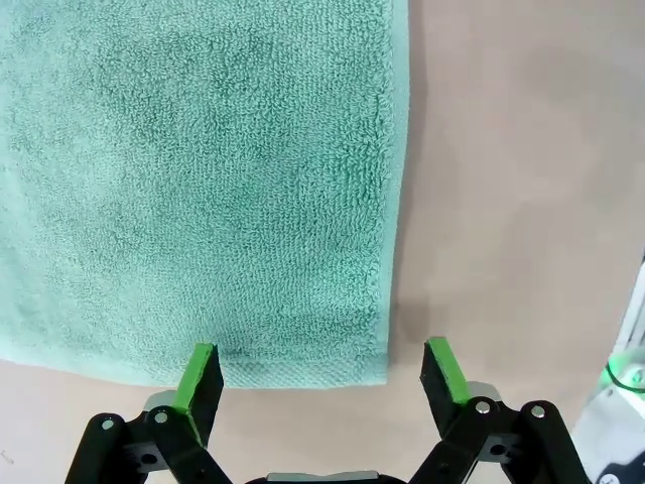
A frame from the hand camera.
How far off is the spot at <68, 279> from whoever took this picture, in centimetres? No need to be exact. Tell me briefly.
Looks like 15 centimetres.
How far off is the spot at <308, 443> from whoever took this picture, in centimetres? No need to be exact. Tell me briefly.
Looks like 18 centimetres.
How far off is the spot at <143, 248> from whoever took this picture, in centimetres? No need to be exact. Tell me briefly.
Looks like 14 centimetres.
How far off is the spot at <69, 324> from whoever took this picture, in centimetres? No need to be exact. Tell me briefly.
Looks like 16 centimetres.
How far off is the spot at <616, 80> from whoever took this picture, in centimetres? No need to be exact. Tell me briefly.
Looks like 11 centimetres.
How far off is the spot at <299, 465> from whoever took this picture, in centimetres? No need to be exact. Tell me briefly.
Looks like 18 centimetres.
What is the distance between the camera and the spot at <198, 185>, in centimetres? No need to be exact. Tell me briefly.
Maybe 13 centimetres.
